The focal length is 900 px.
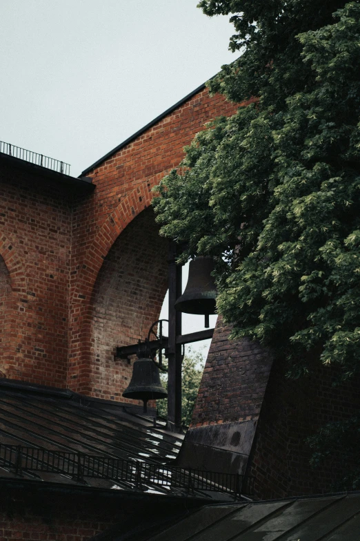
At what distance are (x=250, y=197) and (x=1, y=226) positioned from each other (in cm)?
610

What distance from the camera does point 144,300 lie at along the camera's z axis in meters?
15.9

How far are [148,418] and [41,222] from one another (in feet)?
12.2

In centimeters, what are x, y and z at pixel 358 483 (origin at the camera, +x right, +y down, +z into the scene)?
(193, 230, 972)

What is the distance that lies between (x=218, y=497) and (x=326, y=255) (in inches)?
121

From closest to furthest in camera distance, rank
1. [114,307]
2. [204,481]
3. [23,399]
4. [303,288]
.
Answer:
1. [303,288]
2. [204,481]
3. [23,399]
4. [114,307]

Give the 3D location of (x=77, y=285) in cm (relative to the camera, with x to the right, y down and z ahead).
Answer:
(-172, 25, 1509)

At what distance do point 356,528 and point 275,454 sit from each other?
10.3 ft

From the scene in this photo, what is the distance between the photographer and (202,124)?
14062 millimetres

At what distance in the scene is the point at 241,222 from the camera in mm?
9938

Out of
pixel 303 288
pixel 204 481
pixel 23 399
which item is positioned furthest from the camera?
pixel 23 399

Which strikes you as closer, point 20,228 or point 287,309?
point 287,309

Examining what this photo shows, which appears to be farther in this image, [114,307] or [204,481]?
[114,307]

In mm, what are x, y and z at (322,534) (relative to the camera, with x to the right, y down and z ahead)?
(1221, 2259, 7707)

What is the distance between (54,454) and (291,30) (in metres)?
5.28

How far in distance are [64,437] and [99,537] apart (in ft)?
6.21

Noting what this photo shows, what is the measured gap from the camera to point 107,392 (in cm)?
1491

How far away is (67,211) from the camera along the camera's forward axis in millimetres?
15578

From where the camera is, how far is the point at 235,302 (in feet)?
30.8

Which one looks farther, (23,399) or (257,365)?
(23,399)

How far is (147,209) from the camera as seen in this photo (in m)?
14.6

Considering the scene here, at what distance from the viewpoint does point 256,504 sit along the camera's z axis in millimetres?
9086

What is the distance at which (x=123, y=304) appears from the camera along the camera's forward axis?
50.9 feet
